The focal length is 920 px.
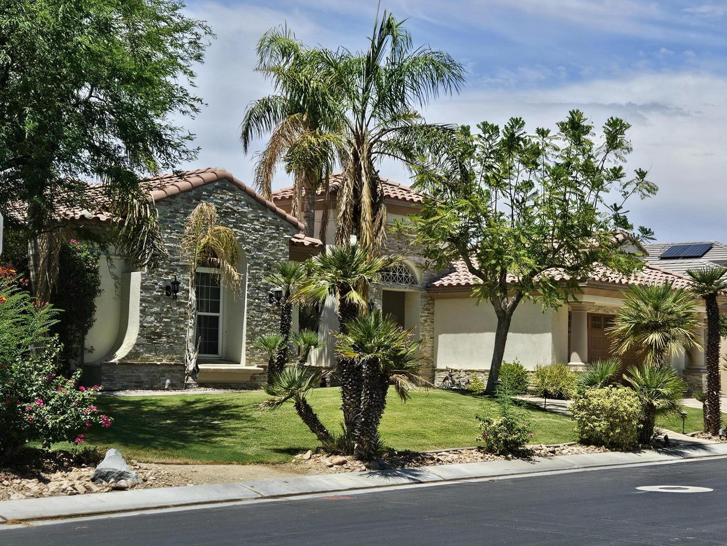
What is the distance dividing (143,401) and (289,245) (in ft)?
22.7

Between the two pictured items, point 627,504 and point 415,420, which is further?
point 415,420

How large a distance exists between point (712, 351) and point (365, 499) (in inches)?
434

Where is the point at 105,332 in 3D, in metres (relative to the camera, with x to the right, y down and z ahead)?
(-6.26, 1.45, 22.55)

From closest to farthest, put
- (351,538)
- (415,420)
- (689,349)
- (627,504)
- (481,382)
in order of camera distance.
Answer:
(351,538) → (627,504) → (415,420) → (481,382) → (689,349)

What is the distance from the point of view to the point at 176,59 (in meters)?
18.1

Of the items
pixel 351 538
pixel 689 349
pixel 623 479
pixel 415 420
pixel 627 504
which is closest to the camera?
pixel 351 538

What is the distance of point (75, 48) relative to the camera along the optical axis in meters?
15.3

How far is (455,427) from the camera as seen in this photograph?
1915 cm

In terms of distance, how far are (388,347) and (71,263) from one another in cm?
1002

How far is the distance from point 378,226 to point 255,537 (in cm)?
1357

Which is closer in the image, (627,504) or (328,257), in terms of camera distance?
(627,504)

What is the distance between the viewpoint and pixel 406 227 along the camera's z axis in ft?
82.2

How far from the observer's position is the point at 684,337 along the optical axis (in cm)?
1967

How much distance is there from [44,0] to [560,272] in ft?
53.8

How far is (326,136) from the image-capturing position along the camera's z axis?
21272 millimetres

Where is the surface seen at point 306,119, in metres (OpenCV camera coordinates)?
(-1.44, -3.86, 23.25)

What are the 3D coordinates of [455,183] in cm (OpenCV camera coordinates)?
(240, -234, 2403)

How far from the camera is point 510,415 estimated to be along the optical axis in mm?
16768

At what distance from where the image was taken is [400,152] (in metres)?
22.5

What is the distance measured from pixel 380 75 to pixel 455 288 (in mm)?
9885

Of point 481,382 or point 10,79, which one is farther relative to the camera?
point 481,382

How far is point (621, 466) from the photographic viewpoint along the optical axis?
16661mm
